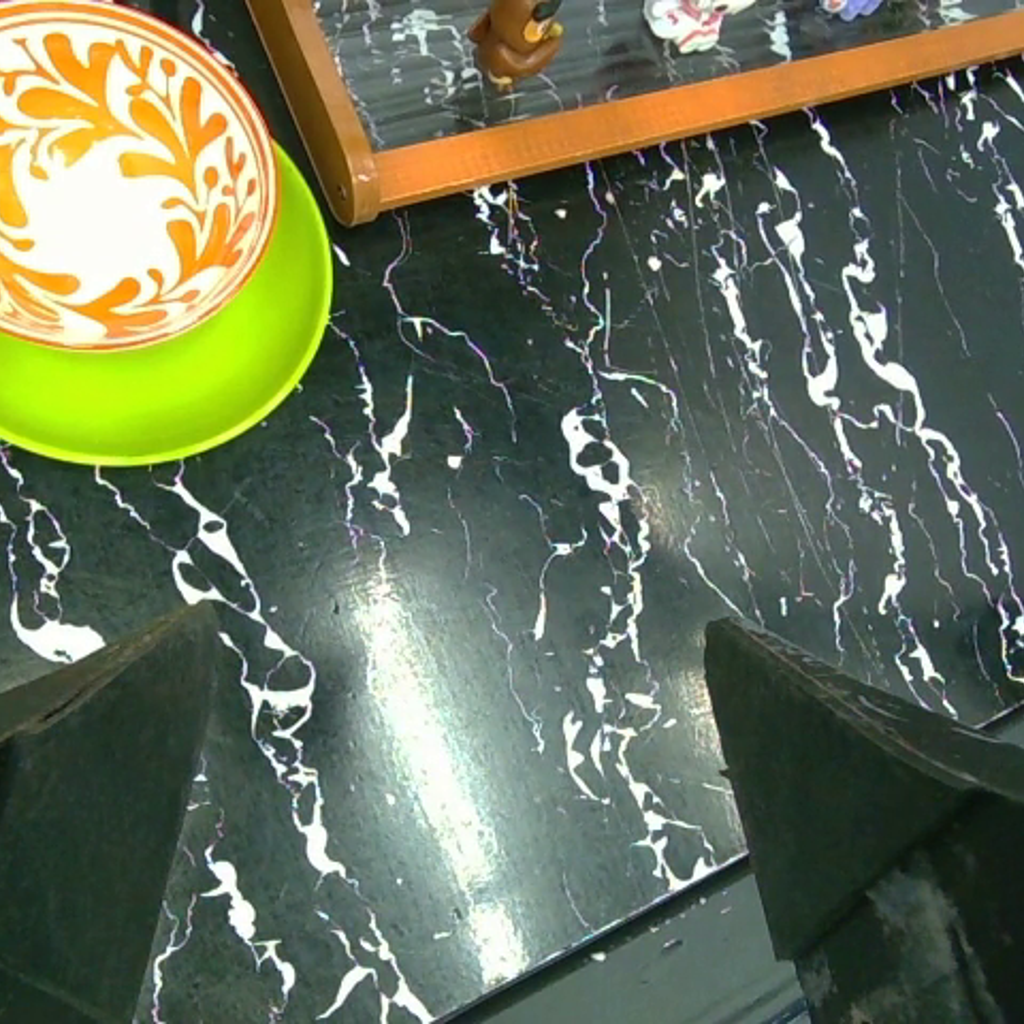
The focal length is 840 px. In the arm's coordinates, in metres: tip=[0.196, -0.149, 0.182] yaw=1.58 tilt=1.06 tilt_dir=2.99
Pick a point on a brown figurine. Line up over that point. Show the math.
Brown figurine: pixel (519, 37)
Where the gripper would land: (336, 645)
Offset right in the image ≈ 0.051 m
Offset up in the image ≈ 0.228 m
Image right, in the arm's axes = (cos(yaw), sin(yaw)) = (cos(1.58), sin(1.58)) = (-0.009, 1.000)
Image up, in the arm's axes = (-sin(yaw), cos(yaw)) = (-1.000, -0.009)
Move = offset right × image right + offset up × image up = 0.051 × (-0.009, 1.000) + 0.228 × (-1.000, -0.009) = (-0.228, 0.049) m
Target = tip + move = (0.196, -0.149) + (-0.228, 0.049) = (-0.032, -0.100) m
Distance to move = √((-0.228)² + 0.049²) = 0.233 m
Lined up before moving (within 0.02 m)? 0.233 ≥ 0.02, so no
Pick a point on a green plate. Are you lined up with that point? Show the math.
Green plate: pixel (158, 404)
Where the gripper would land: (336, 645)
Offset right in the image ≈ -0.068 m
Offset up in the image ≈ 0.085 m
Image right, in the arm's axes = (cos(yaw), sin(yaw)) = (cos(1.58), sin(1.58)) = (-0.009, 1.000)
Image up, in the arm's axes = (-sin(yaw), cos(yaw)) = (-1.000, -0.009)
Move = offset right × image right + offset up × image up = -0.068 × (-0.009, 1.000) + 0.085 × (-1.000, -0.009) = (-0.084, -0.069) m
Target = tip + move = (0.196, -0.149) + (-0.084, -0.069) = (0.112, -0.218) m
Distance to move = √((-0.084)² + (-0.069)²) = 0.109 m
Lined up (within 0.02 m)? 0.109 ≥ 0.02, so no
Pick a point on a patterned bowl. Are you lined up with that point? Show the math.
Patterned bowl: pixel (73, 171)
Where the gripper would land: (336, 645)
Offset right in the image ≈ -0.103 m
Offset up in the image ≈ 0.163 m
Image right, in the arm's axes = (cos(yaw), sin(yaw)) = (cos(1.58), sin(1.58)) = (-0.009, 1.000)
Image up, in the arm's axes = (-sin(yaw), cos(yaw)) = (-1.000, -0.009)
Move = offset right × image right + offset up × image up = -0.103 × (-0.009, 1.000) + 0.163 × (-1.000, -0.009) = (-0.162, -0.104) m
Target = tip + move = (0.196, -0.149) + (-0.162, -0.104) = (0.034, -0.253) m
Distance to move = √((-0.162)² + (-0.104)²) = 0.193 m
Lined up (within 0.02 m)? 0.193 ≥ 0.02, so no
